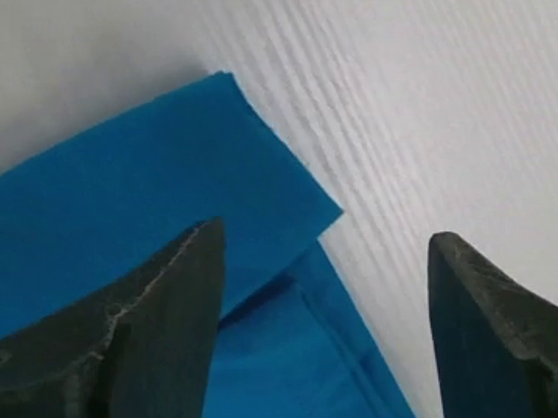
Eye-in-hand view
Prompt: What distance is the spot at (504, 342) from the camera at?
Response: Somewhere near 8.3 centimetres.

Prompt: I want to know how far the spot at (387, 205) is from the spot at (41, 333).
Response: About 14.8 centimetres.

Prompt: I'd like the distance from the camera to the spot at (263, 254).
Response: Maybe 21.3 centimetres.

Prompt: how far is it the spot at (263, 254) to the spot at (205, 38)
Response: They're about 6.8 centimetres apart.

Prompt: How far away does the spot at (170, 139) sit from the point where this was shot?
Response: Maybe 19.8 centimetres.

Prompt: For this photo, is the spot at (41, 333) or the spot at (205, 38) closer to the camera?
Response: Pretty sure it's the spot at (41, 333).

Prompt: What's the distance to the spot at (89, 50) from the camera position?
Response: Estimated at 19.1 centimetres.

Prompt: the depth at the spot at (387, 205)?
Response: Around 22.1 centimetres.

